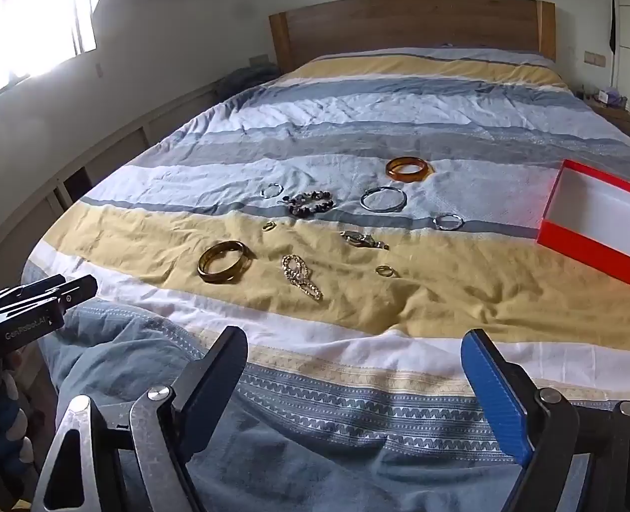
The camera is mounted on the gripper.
> Depth to the spot at pixel (502,88), please. Write numbers in words.
Ninety-four centimetres.
> How far does the camera sit from the spot at pixel (457,110)? Write numbers in words.
Seventy-five centimetres.
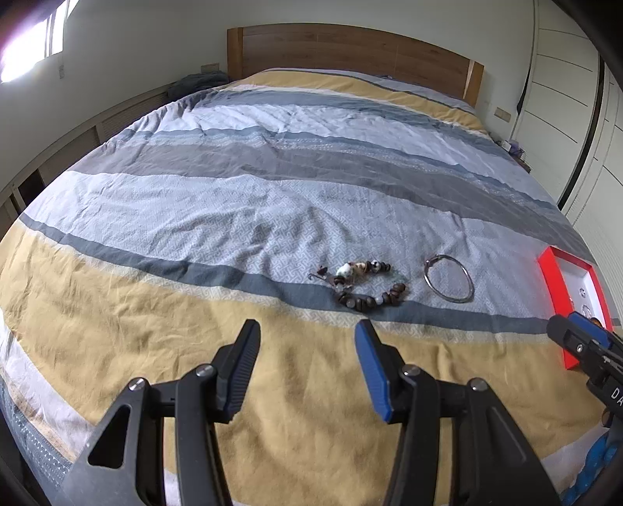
> Depth to the spot at pixel (505,293), please. Write numbers in words.
Twenty-three centimetres.
> How far does the camera sit from the spot at pixel (439,374)? Write numbers in words.
Seventeen centimetres.
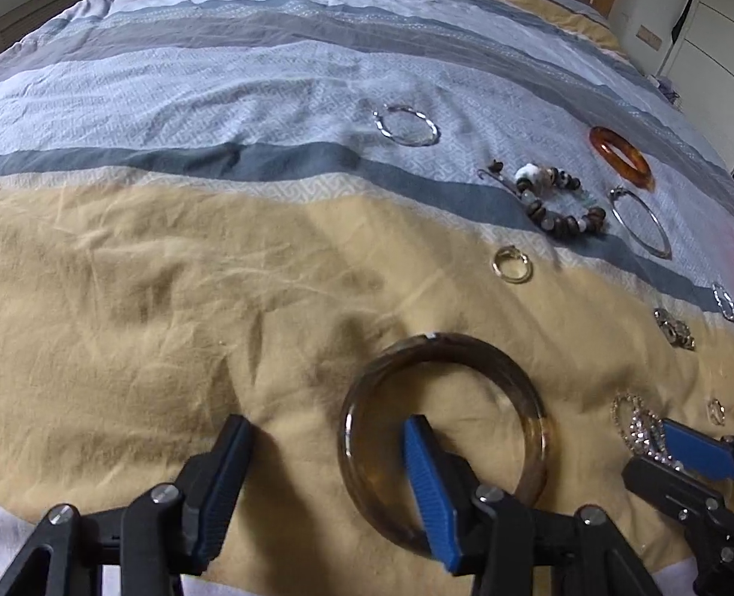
> Depth to the spot at pixel (338,149), please. Write numbers in words.
Eighteen centimetres.
> How far does the camera sit from the spot at pixel (560,511)? Write numbers in words.
Ten centimetres.
